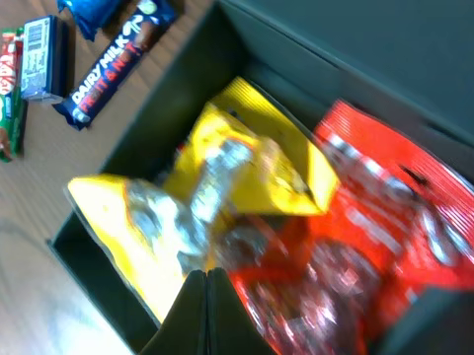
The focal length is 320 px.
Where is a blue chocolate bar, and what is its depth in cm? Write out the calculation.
Pixel: (43, 63)
Opposite edges: (23, 57), (65, 60)
Size in the image = sqrt((65 - 23)^2 + (60 - 57)^2) = 42 px
True size ≈ 4.1 cm
Distance from the camera = focal length * true size / size in the image = 320 * 4.1 / 42 = 31.2 cm
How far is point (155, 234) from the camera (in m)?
0.163
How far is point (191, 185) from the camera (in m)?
0.190
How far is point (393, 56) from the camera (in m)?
0.135
